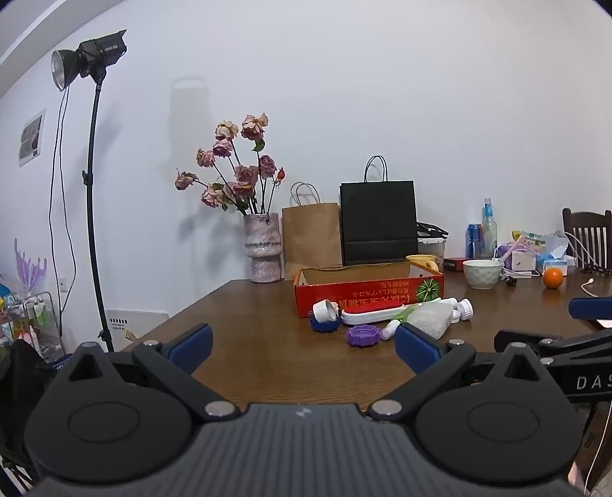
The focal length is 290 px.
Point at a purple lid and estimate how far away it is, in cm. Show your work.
Location: (362, 335)
Edges: (345, 335), (380, 335)
Apparent size = 380 − 345 = 35 px
Real size ≈ 5.4 cm
Depth = focal length × real size / apparent size = 290 × 5.4 / 35 = 44.7 cm
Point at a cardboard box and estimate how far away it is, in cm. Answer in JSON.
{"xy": [351, 285], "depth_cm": 57.4}
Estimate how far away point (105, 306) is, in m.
1.204
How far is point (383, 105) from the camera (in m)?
0.970
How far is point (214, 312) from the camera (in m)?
0.655
